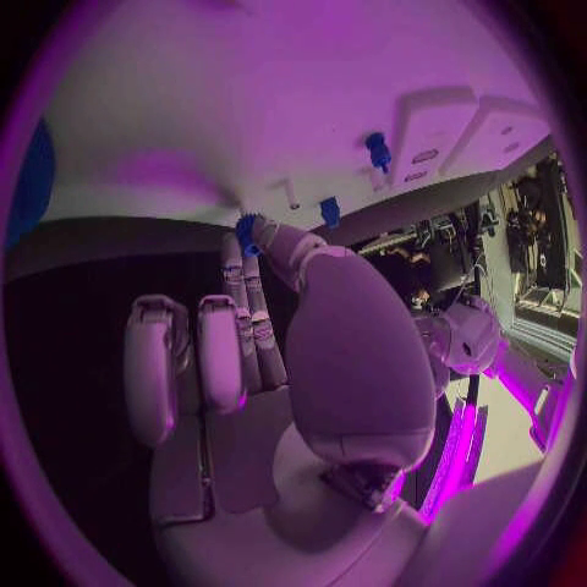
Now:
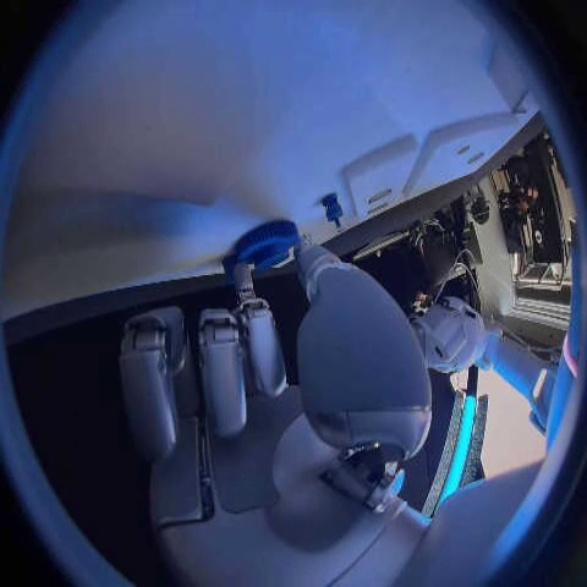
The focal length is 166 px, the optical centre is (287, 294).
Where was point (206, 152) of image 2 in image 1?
out of view
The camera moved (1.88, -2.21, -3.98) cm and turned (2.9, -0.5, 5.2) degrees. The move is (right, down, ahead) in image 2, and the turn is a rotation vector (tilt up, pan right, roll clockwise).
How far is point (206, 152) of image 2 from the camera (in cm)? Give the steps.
In image 1: out of view, so can't triangulate
Depth ≈ 4.7 cm
